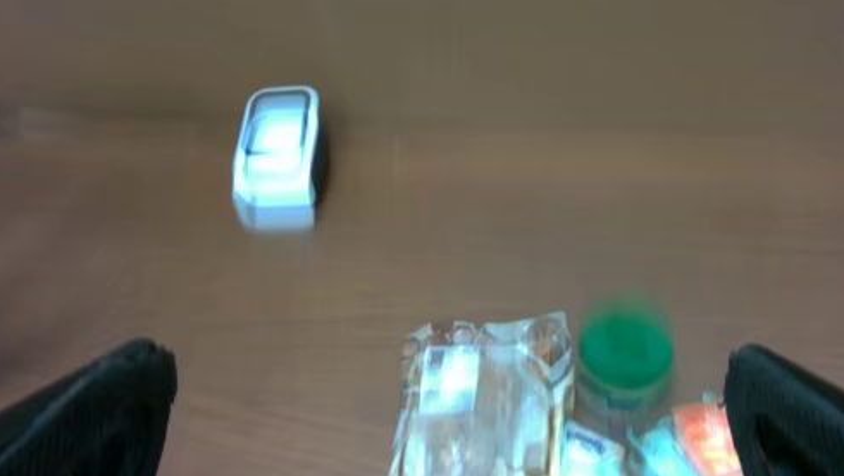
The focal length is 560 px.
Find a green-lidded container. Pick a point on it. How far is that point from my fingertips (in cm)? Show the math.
Where the fingertips would meet: at (459, 372), depth ≈ 9.5 cm
Green-lidded container: at (624, 347), depth ≈ 38.8 cm
Ahead = object depth - fingertip depth = 38.8 - 9.5 = 29.3 cm
Right of the fingertips ≈ 11.5 cm
Down from the fingertips ≈ 9.1 cm
Straight-line distance = sqrt(ahead^2 + right^2 + down^2) = sqrt(29.3^2 + 11.5^2 + 9.1^2) = 32.8 cm
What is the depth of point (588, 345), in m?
0.39
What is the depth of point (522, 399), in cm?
42.6
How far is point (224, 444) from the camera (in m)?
0.46
